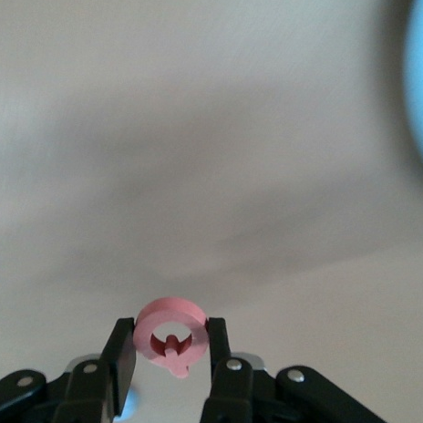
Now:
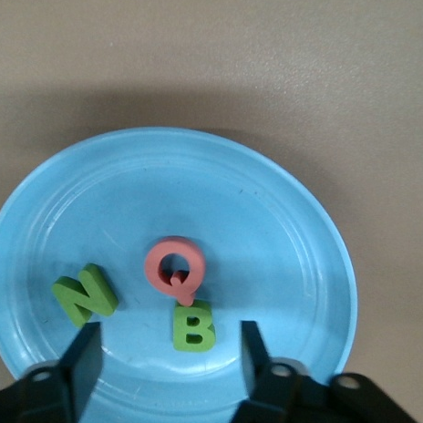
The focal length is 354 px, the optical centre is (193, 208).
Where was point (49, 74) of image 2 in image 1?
out of view
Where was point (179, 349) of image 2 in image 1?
out of view
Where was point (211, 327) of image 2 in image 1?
out of view
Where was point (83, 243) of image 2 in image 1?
out of view
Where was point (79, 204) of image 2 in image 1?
out of view
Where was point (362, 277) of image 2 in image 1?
out of view
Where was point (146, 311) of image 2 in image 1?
out of view
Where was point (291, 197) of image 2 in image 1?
out of view
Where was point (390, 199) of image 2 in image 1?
out of view
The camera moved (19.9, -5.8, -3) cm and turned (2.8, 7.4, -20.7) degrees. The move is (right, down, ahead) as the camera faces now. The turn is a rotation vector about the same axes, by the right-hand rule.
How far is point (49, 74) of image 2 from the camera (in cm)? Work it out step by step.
In image 1: out of view, so can't triangulate
Depth by eye: about 17.7 cm
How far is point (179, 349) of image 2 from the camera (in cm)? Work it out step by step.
In image 1: out of view, so can't triangulate
Depth by eye: about 20.2 cm
